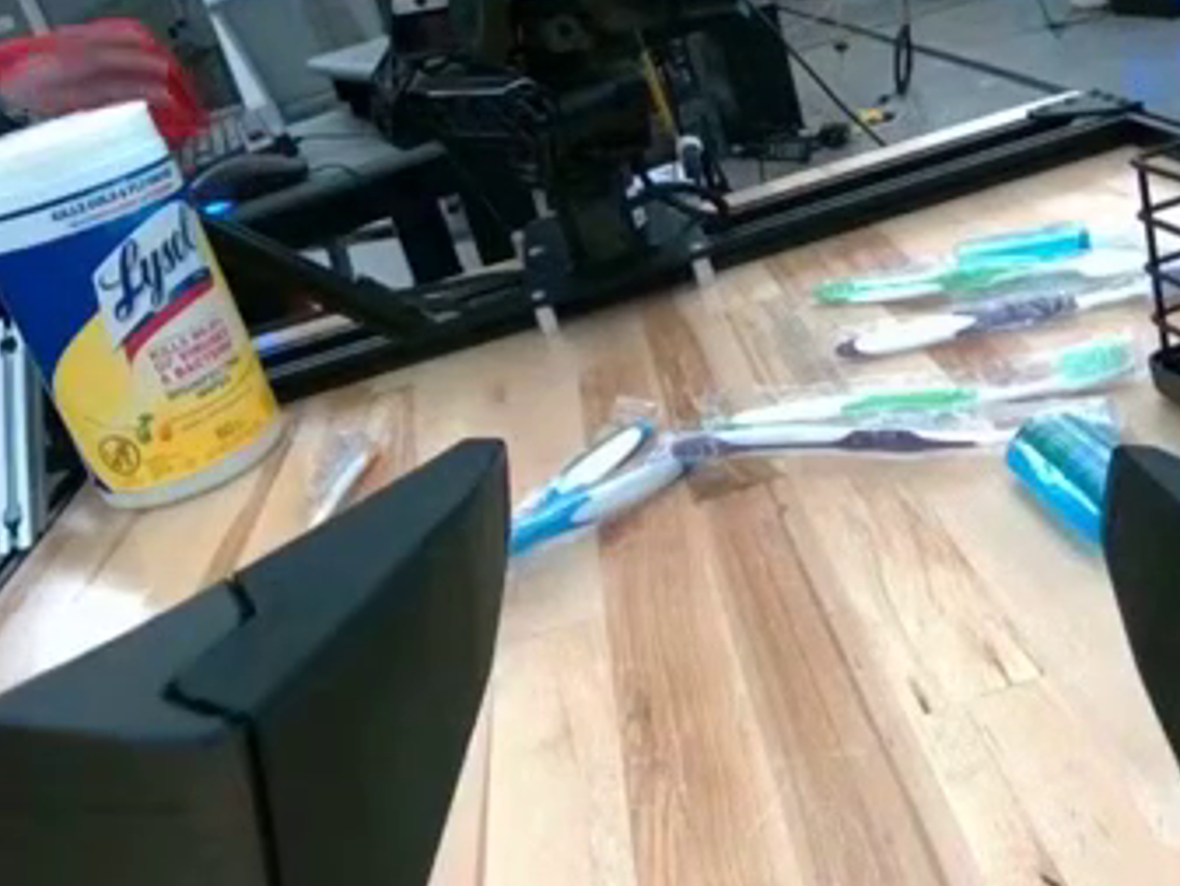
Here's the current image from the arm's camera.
With x increasing toward the image's left edge, which of the toothbrush near [1094, 362] or the white-lidded yellow-blue canister near [82, 222] has the smaller x?
The toothbrush
From the camera's view, the toothbrush near [1094, 362] is not on which side of the white-lidded yellow-blue canister near [82, 222]: right or left?
Left
Looking from the bottom of the picture upward, is the white-lidded yellow-blue canister near [82, 222] seen earlier than the toothbrush near [1094, 362]?
No
If the photo were rotated 90 degrees clockwise, which would be further right: the toothbrush near [1094, 362] or the white-lidded yellow-blue canister near [82, 222]?
The white-lidded yellow-blue canister
